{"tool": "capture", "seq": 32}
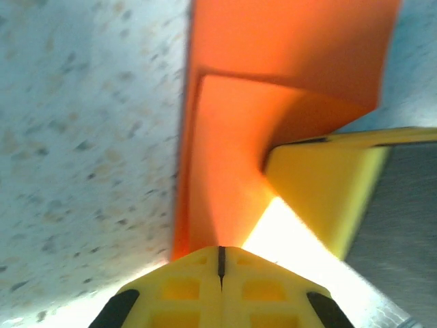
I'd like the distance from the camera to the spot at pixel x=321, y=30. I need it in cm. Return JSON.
{"value_cm": 9.8}
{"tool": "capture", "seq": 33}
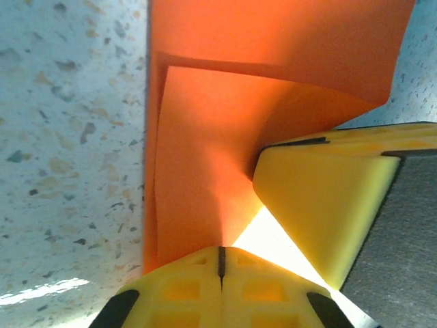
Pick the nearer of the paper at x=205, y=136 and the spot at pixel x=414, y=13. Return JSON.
{"value": "paper at x=205, y=136"}
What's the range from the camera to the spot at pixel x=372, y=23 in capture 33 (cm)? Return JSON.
{"value_cm": 9.3}
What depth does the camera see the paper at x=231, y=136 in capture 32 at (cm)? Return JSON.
{"value_cm": 9.2}
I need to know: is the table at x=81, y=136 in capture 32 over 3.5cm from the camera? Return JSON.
{"value": true}
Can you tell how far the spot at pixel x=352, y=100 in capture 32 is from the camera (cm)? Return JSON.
{"value_cm": 12.4}
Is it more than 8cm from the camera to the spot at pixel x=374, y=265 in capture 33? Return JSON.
{"value": false}
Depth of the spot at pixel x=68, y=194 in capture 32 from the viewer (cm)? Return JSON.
{"value_cm": 6.9}
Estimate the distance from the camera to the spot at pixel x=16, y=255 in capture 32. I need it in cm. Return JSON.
{"value_cm": 6.8}
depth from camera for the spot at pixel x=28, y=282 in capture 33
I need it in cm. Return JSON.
{"value_cm": 6.5}
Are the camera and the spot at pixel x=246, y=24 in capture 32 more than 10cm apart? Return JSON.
{"value": false}
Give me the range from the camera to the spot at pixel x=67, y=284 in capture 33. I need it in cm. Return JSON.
{"value_cm": 7.1}
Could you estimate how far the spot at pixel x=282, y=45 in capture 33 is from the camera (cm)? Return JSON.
{"value_cm": 7.6}
